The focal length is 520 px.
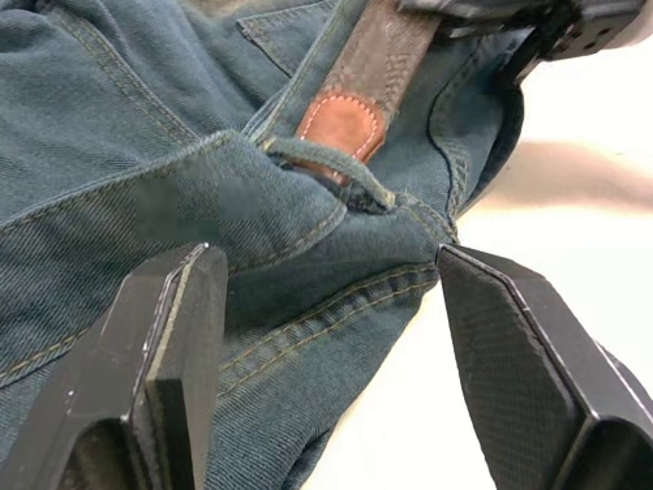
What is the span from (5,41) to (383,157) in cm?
17.2

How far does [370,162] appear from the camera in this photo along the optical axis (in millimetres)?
219

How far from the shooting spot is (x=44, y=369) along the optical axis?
143 millimetres

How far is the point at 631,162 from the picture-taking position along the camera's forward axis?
34.4cm

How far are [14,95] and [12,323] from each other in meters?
0.110

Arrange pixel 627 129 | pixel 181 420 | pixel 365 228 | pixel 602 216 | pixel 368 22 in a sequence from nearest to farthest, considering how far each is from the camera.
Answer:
pixel 181 420 < pixel 365 228 < pixel 368 22 < pixel 602 216 < pixel 627 129

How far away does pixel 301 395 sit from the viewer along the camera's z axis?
0.158 metres

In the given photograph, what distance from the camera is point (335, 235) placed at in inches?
6.16

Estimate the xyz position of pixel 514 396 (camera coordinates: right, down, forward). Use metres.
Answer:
(0.026, 0.021, 0.071)

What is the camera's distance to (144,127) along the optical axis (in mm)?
218

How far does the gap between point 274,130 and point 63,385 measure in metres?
0.142

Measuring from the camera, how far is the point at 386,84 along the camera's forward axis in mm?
203

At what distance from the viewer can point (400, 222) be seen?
17.5 centimetres

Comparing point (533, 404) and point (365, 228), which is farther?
point (365, 228)

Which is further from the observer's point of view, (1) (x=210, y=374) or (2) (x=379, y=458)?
(2) (x=379, y=458)

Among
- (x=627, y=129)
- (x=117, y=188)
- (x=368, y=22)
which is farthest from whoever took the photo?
(x=627, y=129)

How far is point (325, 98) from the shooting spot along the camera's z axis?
7.84 inches

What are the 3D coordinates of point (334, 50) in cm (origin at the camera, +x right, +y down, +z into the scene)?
(0.3, -8.1, 21.3)

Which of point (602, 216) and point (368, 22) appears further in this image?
point (602, 216)

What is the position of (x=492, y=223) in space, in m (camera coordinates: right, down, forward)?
(0.083, -0.011, 0.265)

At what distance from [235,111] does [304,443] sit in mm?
151

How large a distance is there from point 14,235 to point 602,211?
0.965 ft
